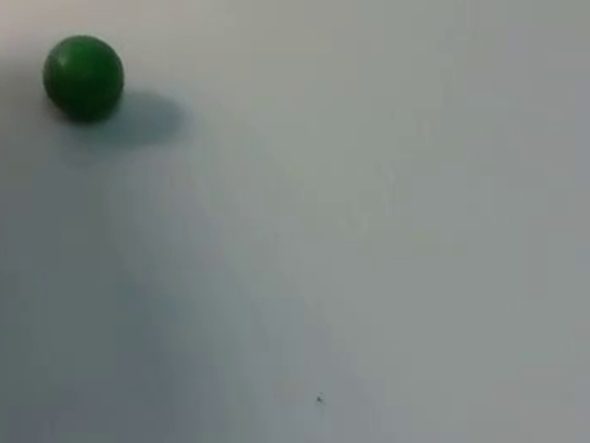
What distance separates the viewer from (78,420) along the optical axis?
1.444 feet

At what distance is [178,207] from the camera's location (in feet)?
1.722

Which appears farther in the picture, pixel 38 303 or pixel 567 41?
pixel 567 41

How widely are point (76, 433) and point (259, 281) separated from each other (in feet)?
0.376

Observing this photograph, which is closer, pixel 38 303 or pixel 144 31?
pixel 38 303

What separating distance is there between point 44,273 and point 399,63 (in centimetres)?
24.1

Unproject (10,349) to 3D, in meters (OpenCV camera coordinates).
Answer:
(-0.129, 0.058, 0.464)

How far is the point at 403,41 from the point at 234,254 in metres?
0.190

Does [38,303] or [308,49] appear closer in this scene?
[38,303]

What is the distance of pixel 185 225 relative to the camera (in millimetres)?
516

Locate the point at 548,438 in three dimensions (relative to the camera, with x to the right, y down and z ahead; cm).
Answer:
(10.9, 9.4, 44.1)

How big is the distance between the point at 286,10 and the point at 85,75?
148 millimetres

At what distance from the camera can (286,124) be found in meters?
0.568

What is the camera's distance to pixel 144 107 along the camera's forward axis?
57.4cm

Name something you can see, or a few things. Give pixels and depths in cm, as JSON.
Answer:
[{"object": "ball", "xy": [83, 76], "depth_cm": 54.1}]

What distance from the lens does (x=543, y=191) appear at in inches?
21.22

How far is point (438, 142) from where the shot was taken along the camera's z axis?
22.11 inches

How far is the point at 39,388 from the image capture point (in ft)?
1.478
